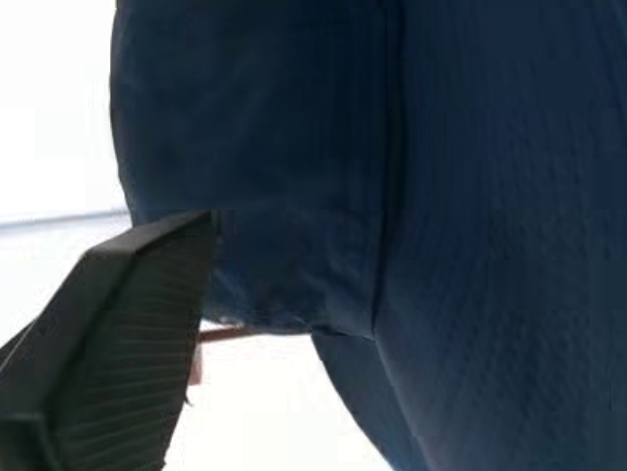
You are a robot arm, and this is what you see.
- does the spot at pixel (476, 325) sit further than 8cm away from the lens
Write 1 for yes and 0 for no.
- 1
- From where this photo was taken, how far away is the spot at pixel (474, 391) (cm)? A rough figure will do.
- 12cm
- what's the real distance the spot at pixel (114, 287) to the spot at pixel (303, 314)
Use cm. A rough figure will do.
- 10cm
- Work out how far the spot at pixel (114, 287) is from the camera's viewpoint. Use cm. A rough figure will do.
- 7cm
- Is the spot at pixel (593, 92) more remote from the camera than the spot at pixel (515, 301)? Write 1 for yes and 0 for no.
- 0
